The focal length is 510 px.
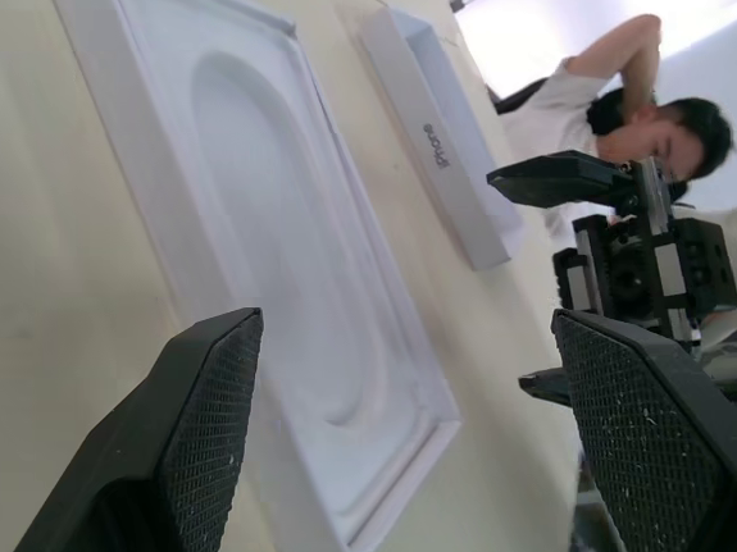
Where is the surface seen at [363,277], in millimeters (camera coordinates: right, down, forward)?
(-2, 1, 209)

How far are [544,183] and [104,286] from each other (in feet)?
0.525

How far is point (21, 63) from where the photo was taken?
0.406 ft

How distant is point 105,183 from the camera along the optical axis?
13.1 cm

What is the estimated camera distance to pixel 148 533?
5.8 centimetres

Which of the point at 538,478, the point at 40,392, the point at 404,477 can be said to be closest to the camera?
the point at 40,392

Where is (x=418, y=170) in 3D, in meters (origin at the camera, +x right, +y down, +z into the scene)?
(0.033, -0.070, 0.337)

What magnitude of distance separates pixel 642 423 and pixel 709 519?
0.049 ft

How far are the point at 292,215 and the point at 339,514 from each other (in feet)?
0.336

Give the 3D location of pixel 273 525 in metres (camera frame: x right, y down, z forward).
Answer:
(-0.025, 0.066, 0.131)

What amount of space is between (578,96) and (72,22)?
1072 millimetres

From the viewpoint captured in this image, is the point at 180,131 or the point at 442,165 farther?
the point at 442,165

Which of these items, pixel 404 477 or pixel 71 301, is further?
pixel 404 477

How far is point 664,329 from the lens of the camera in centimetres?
19.6

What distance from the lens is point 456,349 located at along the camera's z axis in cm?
28.4

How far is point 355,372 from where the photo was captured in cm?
18.6

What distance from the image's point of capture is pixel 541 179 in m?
0.198

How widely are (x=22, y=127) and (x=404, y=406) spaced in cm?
15.5

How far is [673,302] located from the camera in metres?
0.194

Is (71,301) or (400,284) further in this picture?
(400,284)

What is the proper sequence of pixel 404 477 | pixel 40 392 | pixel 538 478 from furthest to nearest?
pixel 538 478, pixel 404 477, pixel 40 392

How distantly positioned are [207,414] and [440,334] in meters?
0.208

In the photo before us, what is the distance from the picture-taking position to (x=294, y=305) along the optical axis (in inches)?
6.66
